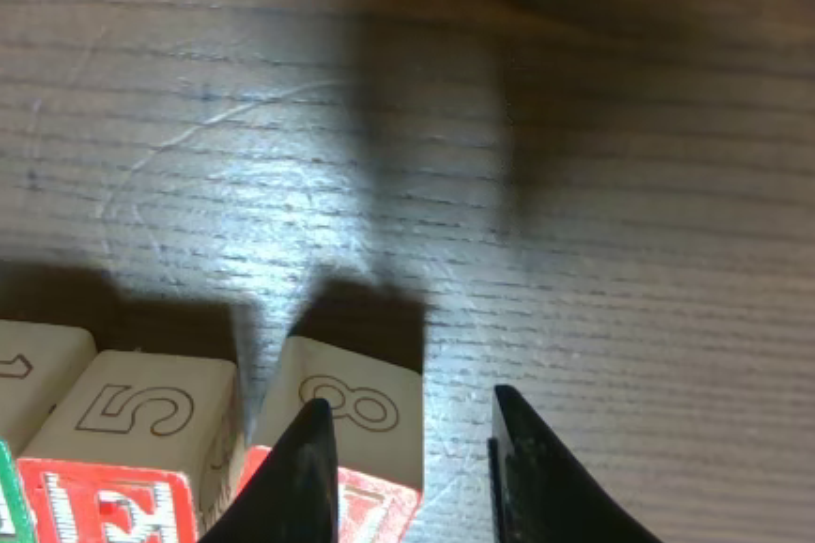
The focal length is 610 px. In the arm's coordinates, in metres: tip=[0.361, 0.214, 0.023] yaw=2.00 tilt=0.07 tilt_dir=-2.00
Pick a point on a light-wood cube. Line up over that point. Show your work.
Light-wood cube: pixel (370, 387)
Going straight down, the gripper lands at: (402, 336)
Offset right in the image ≈ -0.006 m
Offset up in the image ≈ -0.006 m
Image right, in the arm's axes = (cos(yaw), sin(yaw)) = (cos(2.00), sin(2.00)) = (-0.416, 0.909)
Image up, in the arm's axes = (-sin(yaw), cos(yaw)) = (-0.909, -0.416)
Move = offset right * image right + offset up * image up = -0.006 * (-0.416, 0.909) + (-0.006) * (-0.909, -0.416) = (0.008, -0.003) m
Goal = tip + move = (0.361, 0.214) + (0.008, -0.003) = (0.369, 0.211) m
Distance to move = sqrt(0.008^2 + (-0.003)^2) = 0.009 m
Already lined up (within 0.02 m)? 0.009 < 0.02, so yes
